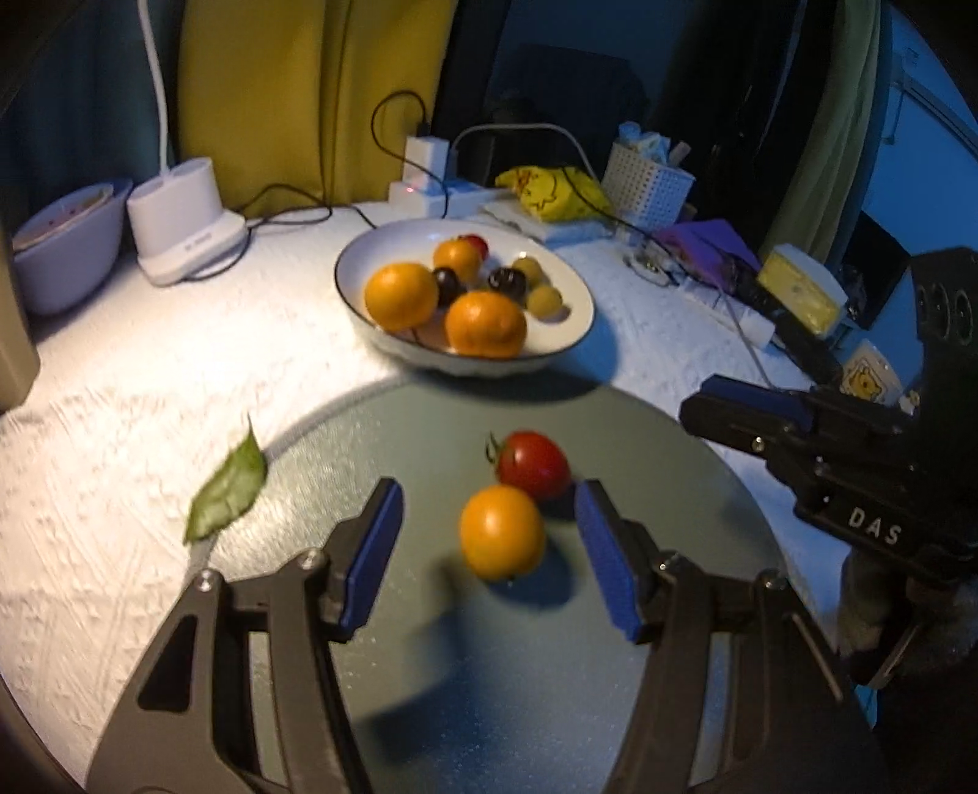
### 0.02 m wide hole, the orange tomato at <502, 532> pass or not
nope

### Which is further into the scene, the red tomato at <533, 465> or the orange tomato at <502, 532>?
red tomato

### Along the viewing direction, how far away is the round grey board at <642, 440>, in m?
0.208

